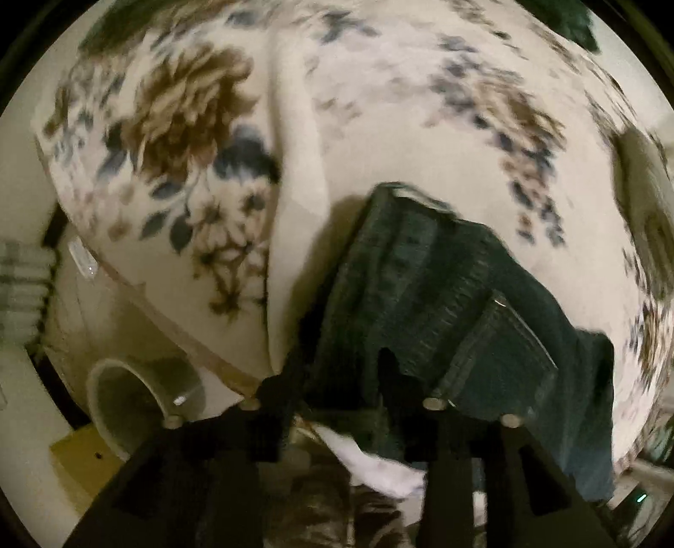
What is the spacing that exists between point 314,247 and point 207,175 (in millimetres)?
95

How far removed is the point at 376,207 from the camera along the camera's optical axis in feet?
0.491

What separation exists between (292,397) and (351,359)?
0.058 metres

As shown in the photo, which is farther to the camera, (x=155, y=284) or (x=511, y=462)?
(x=155, y=284)

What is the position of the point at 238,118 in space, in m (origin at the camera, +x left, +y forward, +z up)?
(0.076, 0.166, 0.121)

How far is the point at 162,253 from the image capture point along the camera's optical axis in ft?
0.502

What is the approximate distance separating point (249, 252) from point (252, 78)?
156 millimetres

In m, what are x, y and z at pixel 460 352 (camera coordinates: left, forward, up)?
(-0.078, 0.146, -0.049)

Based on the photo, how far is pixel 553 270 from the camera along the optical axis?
0.183 meters

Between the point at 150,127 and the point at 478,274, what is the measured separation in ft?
0.966

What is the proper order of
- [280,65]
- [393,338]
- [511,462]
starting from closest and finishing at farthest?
[511,462] < [393,338] < [280,65]

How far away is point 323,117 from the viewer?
173mm

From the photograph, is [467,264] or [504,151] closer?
[467,264]

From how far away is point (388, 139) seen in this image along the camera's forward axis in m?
0.181

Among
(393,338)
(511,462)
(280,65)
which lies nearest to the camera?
(511,462)

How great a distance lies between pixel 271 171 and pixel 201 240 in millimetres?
66

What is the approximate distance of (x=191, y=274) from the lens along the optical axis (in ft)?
0.504

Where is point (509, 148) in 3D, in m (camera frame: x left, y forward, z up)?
(-0.165, 0.188, 0.122)

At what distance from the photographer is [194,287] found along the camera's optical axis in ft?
0.503

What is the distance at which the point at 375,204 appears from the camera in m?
0.150

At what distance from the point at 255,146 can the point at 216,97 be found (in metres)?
0.076

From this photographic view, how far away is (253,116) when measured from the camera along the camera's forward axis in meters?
0.166

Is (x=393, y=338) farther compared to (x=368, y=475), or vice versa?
(x=368, y=475)
